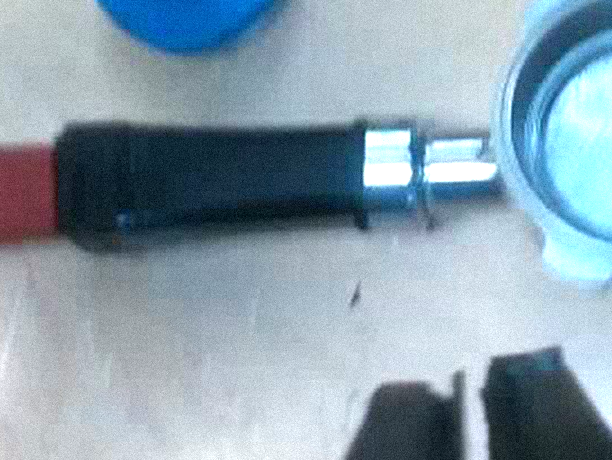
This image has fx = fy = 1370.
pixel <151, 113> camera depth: 0.340m
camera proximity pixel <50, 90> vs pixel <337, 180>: pixel <337, 180>
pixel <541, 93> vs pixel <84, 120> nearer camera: pixel <541, 93>
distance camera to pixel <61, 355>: 0.338m
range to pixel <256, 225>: 0.307m
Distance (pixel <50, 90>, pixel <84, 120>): 0.012m
